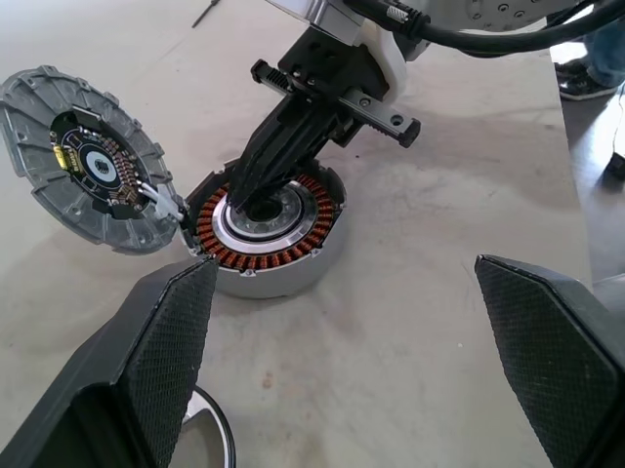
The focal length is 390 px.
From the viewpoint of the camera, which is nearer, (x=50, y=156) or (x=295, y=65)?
(x=50, y=156)

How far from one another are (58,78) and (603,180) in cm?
152.6

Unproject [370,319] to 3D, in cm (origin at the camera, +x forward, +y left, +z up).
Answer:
(19.8, -2.8, -4.3)

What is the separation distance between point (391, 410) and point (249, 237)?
10.8 centimetres

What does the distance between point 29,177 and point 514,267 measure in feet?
0.51

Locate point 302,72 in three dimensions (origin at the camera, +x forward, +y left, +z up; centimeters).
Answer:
(18.9, 0.7, 8.1)

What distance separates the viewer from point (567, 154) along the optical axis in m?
0.27

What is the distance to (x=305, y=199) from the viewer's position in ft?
0.72

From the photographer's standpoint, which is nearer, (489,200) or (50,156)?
(50,156)

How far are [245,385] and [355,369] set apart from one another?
5.3cm

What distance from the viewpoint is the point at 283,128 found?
0.662 feet

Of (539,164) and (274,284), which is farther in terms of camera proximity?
(539,164)

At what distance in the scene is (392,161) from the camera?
10.92 inches

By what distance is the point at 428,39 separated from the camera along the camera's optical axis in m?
0.15

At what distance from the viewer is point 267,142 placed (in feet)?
0.66

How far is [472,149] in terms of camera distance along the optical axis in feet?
0.92

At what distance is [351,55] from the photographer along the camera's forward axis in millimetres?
185

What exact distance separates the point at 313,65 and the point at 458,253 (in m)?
0.13

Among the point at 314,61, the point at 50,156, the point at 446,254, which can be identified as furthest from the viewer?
the point at 446,254

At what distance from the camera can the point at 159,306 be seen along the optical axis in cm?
7.1

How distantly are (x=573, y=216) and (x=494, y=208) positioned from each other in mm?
47

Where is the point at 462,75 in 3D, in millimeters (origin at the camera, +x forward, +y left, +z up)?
(352, -136, 148)

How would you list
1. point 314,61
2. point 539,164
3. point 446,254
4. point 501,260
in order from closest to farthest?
1. point 501,260
2. point 314,61
3. point 446,254
4. point 539,164
